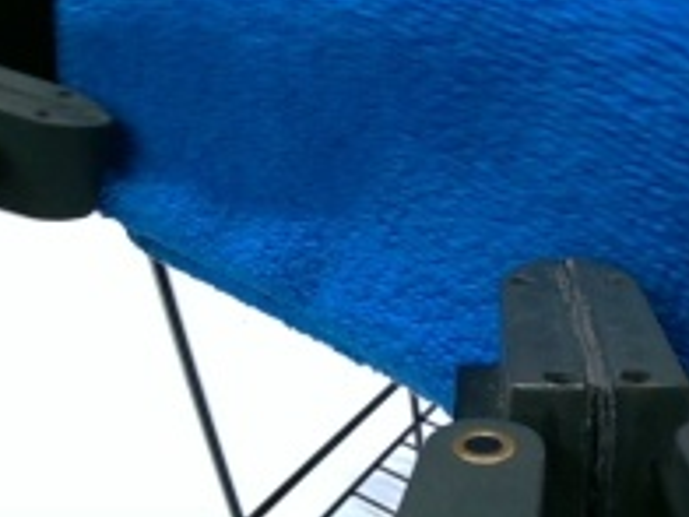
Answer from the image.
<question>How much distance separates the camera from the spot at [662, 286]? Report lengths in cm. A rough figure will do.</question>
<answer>12 cm.</answer>
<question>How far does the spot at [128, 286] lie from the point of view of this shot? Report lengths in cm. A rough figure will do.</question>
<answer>57 cm.</answer>
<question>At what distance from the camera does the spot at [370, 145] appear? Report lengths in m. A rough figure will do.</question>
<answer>0.15 m.</answer>
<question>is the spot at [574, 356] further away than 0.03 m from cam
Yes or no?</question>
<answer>Yes.</answer>
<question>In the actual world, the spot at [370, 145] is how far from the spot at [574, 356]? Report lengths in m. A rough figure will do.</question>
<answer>0.08 m.</answer>
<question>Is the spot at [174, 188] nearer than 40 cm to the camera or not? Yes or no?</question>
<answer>Yes.</answer>
